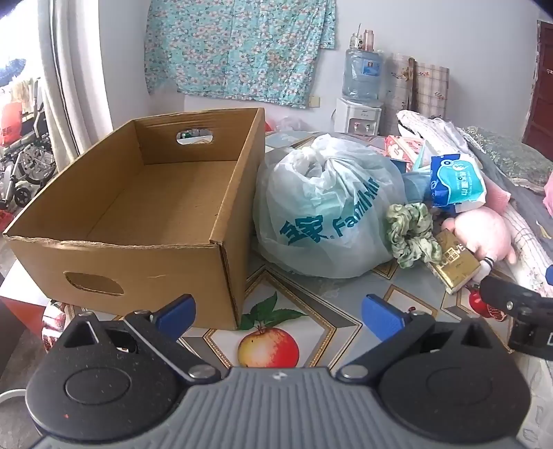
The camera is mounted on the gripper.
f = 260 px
### Out of pixel column 97, row 97 and pixel column 82, row 181, which is closer in?
Pixel column 82, row 181.

### Work out how far pixel column 128, row 255 is from the camera's viewpoint. In mm, please.
About 177 mm.

### Straight-line distance, pixel column 270, row 299 to pixel column 306, row 228? In mm, please.
About 89 mm.

### how far pixel column 82, row 181 from pixel column 97, row 97
In mm, please.
About 1268 mm.

### Pixel column 270, row 299 — depth? In mm, please.
About 283 mm.

### Give the depth of pixel column 364, row 62 relative to the camera. In mm, please.
About 1354 mm.

